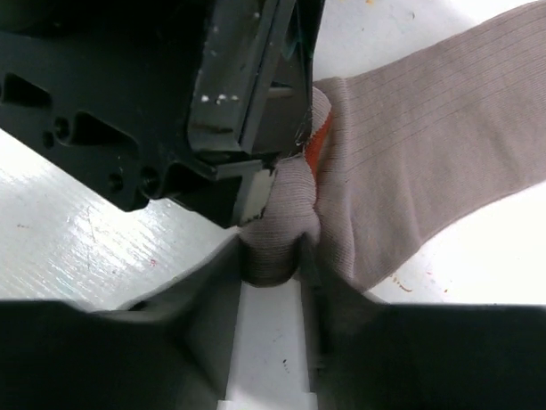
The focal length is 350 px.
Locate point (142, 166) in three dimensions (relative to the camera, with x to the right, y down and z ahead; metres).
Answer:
(-0.018, -0.005, 0.049)

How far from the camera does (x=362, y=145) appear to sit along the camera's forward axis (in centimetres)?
16.1

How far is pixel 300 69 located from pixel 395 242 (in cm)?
9.5

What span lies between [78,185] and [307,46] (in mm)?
112

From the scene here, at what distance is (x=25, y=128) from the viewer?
7.1cm

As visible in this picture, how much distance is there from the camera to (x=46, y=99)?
0.209 ft

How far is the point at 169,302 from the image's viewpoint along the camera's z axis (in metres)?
0.079

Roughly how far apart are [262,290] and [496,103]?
0.145 metres

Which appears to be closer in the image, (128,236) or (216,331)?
(216,331)

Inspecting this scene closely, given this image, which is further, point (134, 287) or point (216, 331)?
point (134, 287)

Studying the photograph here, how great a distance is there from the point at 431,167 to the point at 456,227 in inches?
1.26

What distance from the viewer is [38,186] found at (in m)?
0.149

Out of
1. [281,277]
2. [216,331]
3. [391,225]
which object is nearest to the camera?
[216,331]

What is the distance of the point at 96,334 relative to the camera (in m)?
0.040

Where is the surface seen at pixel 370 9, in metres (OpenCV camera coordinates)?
(0.046, -0.092, 0.161)

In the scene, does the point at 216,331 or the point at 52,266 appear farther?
the point at 52,266

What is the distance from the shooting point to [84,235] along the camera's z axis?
0.151 m

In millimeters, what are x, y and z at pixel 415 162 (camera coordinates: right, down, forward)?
(68, -20, 164)

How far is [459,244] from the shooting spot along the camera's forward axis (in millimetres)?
167

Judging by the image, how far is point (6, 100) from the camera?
0.064 meters

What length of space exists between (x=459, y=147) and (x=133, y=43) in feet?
0.533

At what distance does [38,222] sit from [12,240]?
13mm

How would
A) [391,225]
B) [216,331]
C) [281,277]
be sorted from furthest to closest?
1. [391,225]
2. [281,277]
3. [216,331]
